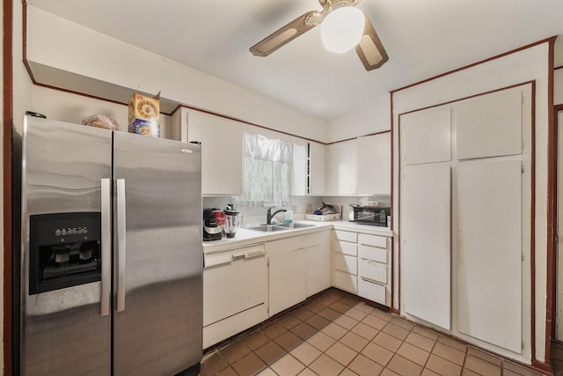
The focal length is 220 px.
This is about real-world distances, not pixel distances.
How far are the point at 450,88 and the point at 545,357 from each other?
2195 mm

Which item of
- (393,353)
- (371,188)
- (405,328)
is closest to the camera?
(393,353)

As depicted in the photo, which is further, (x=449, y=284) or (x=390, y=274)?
(x=390, y=274)

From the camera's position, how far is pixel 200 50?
1726 millimetres

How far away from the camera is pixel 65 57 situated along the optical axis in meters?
1.42

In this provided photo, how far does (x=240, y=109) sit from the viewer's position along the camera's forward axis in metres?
2.33

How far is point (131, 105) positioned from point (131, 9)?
562 millimetres

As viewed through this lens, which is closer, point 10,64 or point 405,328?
point 10,64

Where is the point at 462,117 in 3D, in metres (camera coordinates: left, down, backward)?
(-1.58, -0.62, -1.92)

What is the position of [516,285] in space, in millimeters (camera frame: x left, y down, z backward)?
(-1786, 741, -1660)

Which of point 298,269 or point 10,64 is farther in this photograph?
point 298,269

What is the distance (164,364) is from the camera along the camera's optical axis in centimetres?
140

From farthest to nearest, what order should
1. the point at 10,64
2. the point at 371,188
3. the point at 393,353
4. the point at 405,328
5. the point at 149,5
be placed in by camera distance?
the point at 371,188 → the point at 405,328 → the point at 393,353 → the point at 149,5 → the point at 10,64

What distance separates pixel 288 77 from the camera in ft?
6.93

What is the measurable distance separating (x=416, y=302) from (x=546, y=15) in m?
2.36

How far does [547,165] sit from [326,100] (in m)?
1.97

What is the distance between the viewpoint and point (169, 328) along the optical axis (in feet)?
4.67

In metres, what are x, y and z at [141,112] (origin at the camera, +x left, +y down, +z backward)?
(0.96, -0.52, -1.49)

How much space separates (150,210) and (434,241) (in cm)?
237

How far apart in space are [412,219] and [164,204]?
223 centimetres

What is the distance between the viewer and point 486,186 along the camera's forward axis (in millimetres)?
1785

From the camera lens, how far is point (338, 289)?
2.86m

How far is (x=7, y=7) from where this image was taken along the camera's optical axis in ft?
3.40
